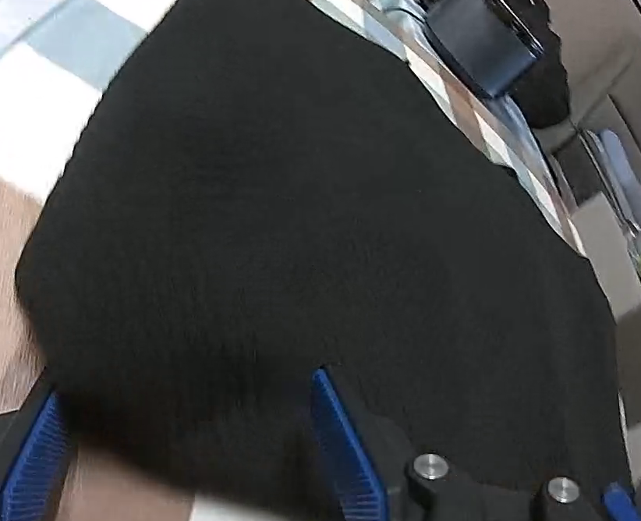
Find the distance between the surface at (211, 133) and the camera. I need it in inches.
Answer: 8.0 inches
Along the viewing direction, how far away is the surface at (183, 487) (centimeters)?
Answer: 13.6 centimeters
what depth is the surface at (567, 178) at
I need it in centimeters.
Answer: 308.4 centimeters
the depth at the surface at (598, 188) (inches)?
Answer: 112.0 inches
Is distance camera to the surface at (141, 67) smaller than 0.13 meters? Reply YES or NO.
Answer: NO
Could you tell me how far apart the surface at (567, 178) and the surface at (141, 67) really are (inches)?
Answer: 136.6 inches
